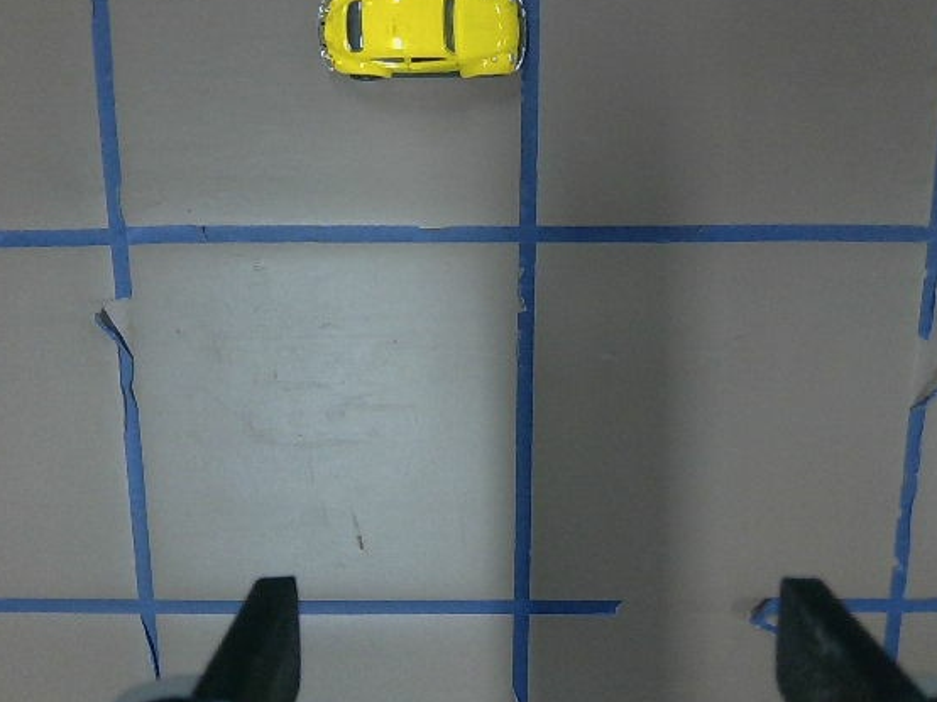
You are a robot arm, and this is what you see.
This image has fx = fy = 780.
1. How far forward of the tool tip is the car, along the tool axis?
27.7 centimeters.
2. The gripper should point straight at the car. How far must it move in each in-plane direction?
Left by 6.0 centimeters; up by 18.0 centimeters.
